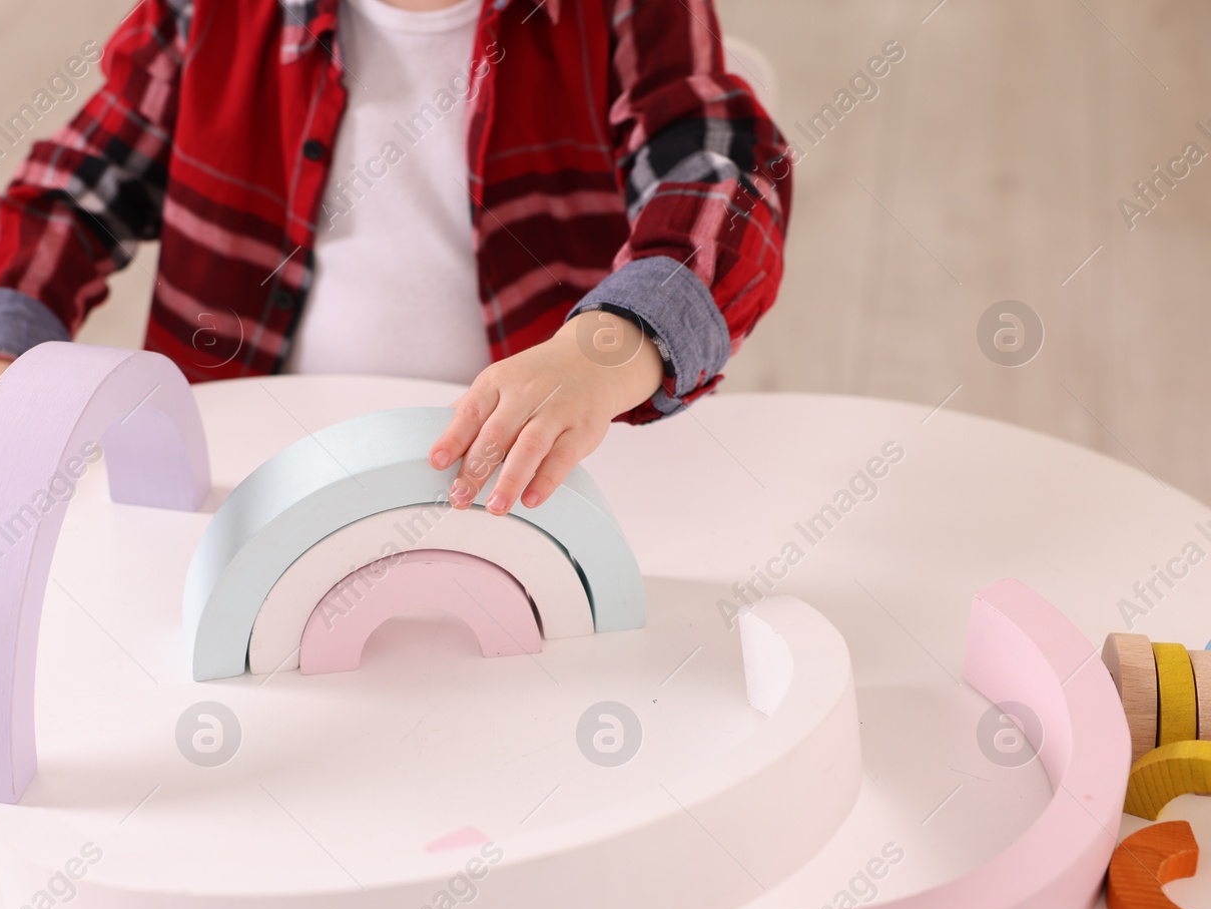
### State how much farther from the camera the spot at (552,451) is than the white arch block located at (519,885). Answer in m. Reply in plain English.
Along the depth axis, the spot at (552,451) lies beyond the white arch block located at (519,885) by 0.168 meters.

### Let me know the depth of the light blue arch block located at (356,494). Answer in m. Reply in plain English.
The light blue arch block located at (356,494) appears at a camera distance of 0.981 meters.

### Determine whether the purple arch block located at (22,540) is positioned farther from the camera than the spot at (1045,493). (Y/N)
N

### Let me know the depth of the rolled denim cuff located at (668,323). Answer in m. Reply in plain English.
Along the camera's viewing axis, the rolled denim cuff located at (668,323) is 1.139 meters out.

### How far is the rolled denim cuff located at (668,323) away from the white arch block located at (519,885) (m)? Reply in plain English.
The straight-line distance between the rolled denim cuff located at (668,323) and the white arch block located at (519,885) is 0.382 meters.

